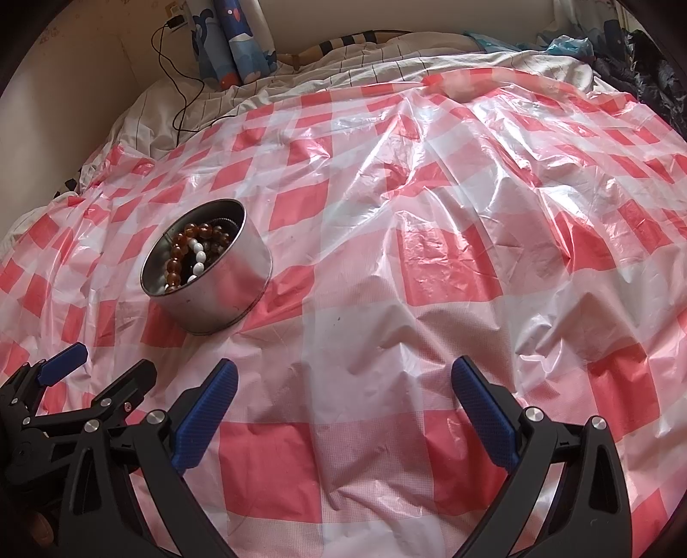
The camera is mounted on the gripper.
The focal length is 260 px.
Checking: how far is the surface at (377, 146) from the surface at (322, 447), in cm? 26.5 centimeters
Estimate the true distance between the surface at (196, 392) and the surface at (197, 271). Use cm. 11.6 centimeters
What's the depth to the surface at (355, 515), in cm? 8.5 centimeters
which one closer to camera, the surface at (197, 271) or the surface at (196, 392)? the surface at (196, 392)
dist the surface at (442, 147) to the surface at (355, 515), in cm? 30.2 centimeters
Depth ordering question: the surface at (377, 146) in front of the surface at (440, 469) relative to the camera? no
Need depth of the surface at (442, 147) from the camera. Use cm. 23.1 centimeters
